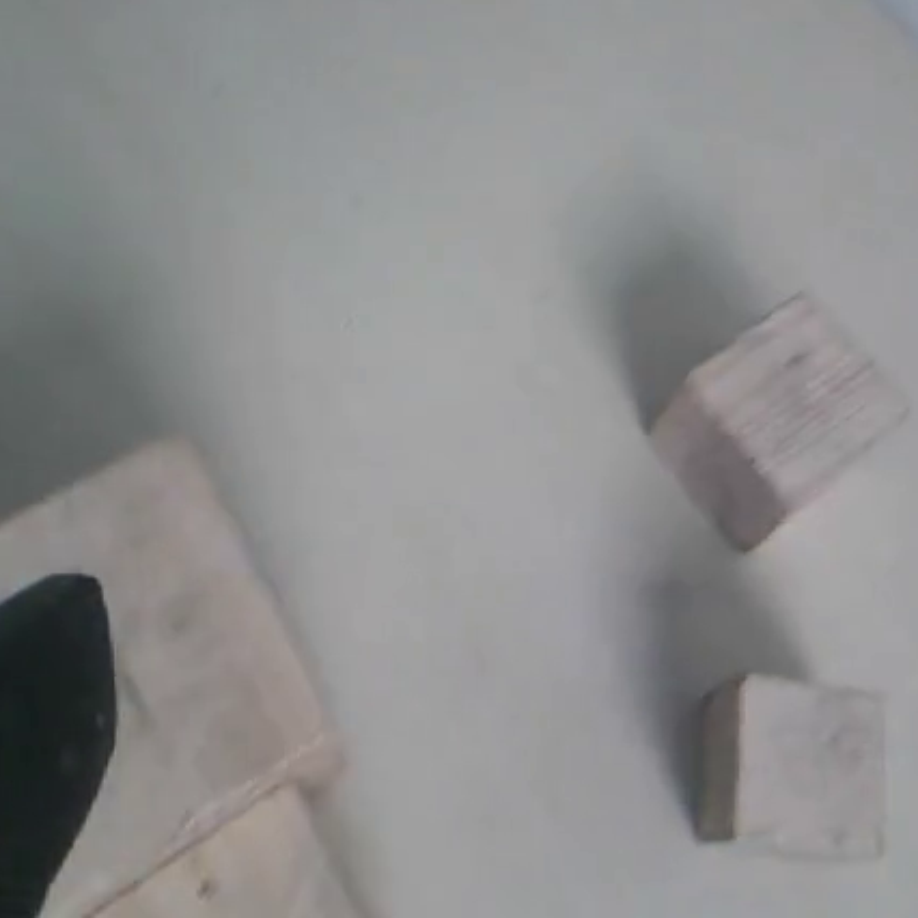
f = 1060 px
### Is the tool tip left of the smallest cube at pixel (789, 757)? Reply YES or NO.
YES.

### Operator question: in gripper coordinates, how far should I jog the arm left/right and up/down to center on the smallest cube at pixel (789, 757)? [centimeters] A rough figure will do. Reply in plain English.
In the end effector's frame, pointing the fingers straight at the smallest cube at pixel (789, 757) calls for a shift of 7 cm right and 12 cm down.

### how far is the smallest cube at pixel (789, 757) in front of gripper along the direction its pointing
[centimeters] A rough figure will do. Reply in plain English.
The fingertips would come level with the smallest cube at pixel (789, 757) after a forward move of 12 cm.

